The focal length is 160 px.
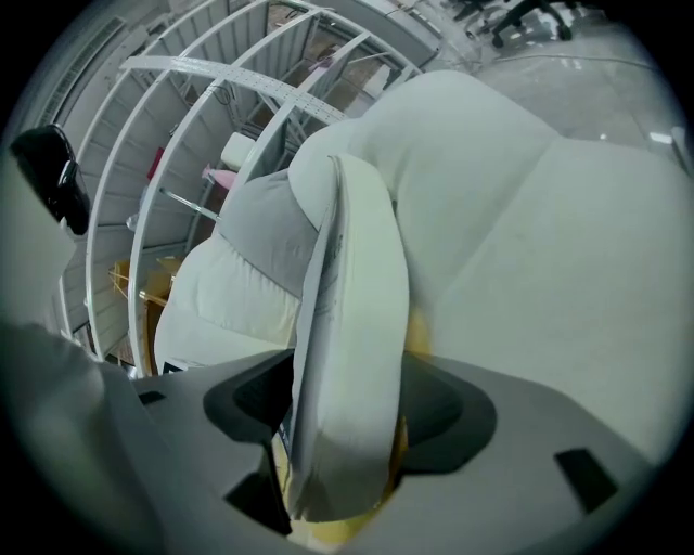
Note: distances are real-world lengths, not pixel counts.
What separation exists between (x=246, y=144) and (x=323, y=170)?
71.0 centimetres

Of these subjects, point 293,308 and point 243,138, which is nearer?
point 293,308

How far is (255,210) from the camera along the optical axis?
0.313 m

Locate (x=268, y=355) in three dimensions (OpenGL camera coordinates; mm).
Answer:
(-40, -41, -72)

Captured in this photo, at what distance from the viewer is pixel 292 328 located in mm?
349

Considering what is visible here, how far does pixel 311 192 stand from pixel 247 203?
166 mm

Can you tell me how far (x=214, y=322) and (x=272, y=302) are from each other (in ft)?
0.504

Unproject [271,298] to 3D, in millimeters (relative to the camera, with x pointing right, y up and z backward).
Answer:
(-174, -57, -347)

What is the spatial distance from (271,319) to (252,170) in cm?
65.6

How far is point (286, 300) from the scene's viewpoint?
0.357 meters

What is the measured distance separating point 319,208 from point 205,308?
0.351m

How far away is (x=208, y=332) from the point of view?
301mm

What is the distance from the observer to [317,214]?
28.2 cm

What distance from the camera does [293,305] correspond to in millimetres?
360

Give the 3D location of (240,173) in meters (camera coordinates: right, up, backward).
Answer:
(-0.496, 0.455, -0.599)

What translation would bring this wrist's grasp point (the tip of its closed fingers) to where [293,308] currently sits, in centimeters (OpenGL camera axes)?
(-11.9, -2.7, -25.2)

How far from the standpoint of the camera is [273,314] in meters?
0.343

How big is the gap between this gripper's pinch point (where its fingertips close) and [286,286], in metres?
0.277

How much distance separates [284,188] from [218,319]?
332 mm

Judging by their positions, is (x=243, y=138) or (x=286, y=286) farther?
(x=243, y=138)

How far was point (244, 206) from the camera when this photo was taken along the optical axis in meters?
0.315

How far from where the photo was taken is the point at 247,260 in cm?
34.3
